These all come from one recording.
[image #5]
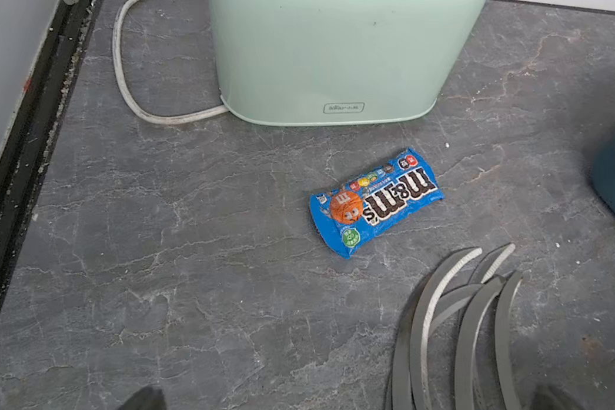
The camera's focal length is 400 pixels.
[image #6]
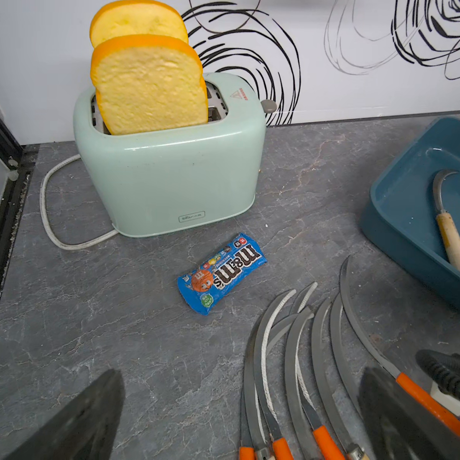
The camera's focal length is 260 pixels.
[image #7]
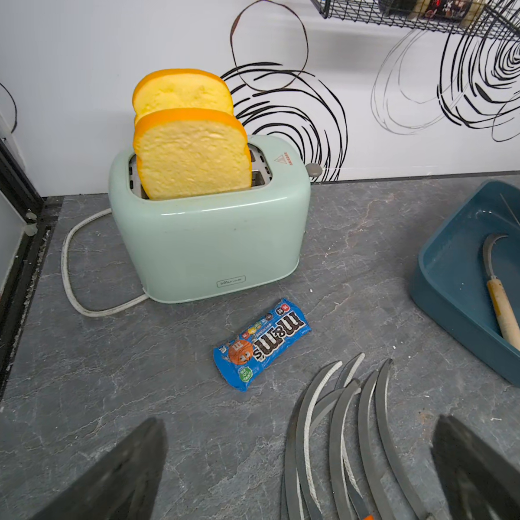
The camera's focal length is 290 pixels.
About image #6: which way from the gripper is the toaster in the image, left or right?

left

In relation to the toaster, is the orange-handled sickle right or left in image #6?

right

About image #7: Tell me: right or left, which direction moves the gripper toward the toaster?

left

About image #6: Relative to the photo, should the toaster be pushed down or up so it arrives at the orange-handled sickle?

down

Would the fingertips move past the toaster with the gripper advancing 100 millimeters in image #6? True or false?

false

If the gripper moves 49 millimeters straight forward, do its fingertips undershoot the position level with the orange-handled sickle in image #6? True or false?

true

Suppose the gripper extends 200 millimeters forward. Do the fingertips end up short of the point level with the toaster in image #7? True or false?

true

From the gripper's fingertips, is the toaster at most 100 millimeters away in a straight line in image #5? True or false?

false

